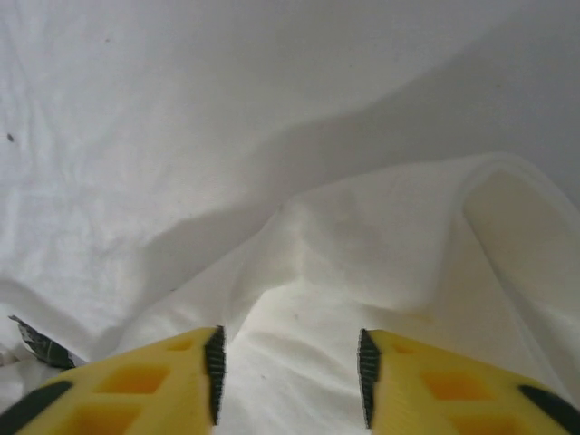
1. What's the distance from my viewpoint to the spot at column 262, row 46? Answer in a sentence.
The spot at column 262, row 46 is at a depth of 0.09 meters.
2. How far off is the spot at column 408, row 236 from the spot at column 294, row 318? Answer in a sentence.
The straight-line distance between the spot at column 294, row 318 and the spot at column 408, row 236 is 0.06 meters.
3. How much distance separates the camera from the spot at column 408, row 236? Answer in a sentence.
Judging by eye, the spot at column 408, row 236 is 0.10 meters from the camera.
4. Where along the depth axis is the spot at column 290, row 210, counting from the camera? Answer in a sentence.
The distance between the lens and the spot at column 290, row 210 is 0.11 meters.
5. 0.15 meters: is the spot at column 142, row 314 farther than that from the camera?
Yes.
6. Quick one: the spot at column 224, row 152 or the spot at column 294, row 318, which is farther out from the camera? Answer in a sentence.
Depth comparison of the spot at column 294, row 318 and the spot at column 224, row 152: the farther is the spot at column 294, row 318.
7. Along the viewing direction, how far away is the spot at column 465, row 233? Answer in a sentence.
In camera coordinates, the spot at column 465, row 233 has a depth of 0.09 meters.
